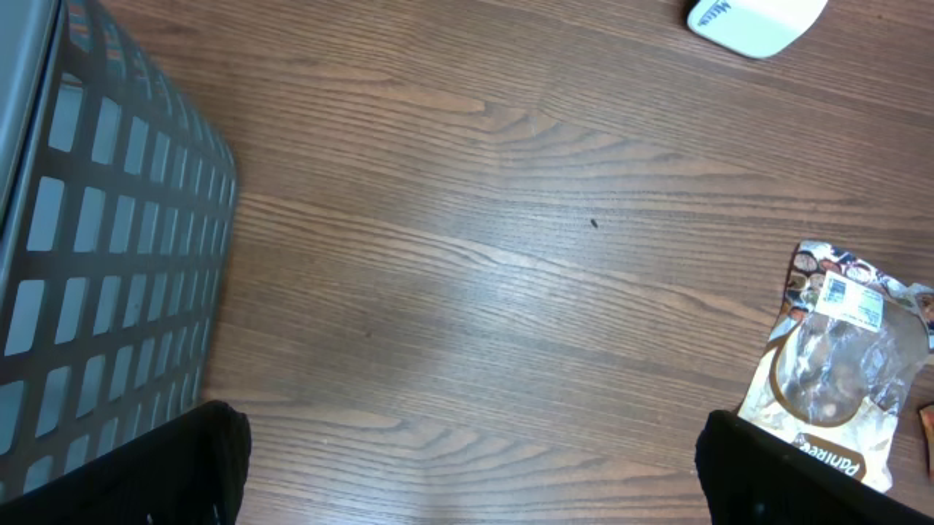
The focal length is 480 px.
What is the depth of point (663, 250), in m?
0.42
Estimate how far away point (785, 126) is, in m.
0.44
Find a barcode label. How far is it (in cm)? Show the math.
Pixel: (851, 304)
Edges: (846, 321), (859, 283)
Apparent size = √((859 - 846)² + (321 - 283)²) = 40 px
Real size ≈ 3.7 cm
Distance = focal length × real size / apparent size = 480 × 3.7 / 40 = 44.4 cm
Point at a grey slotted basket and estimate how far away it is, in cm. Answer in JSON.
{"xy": [121, 194], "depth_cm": 21.2}
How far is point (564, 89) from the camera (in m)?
0.42
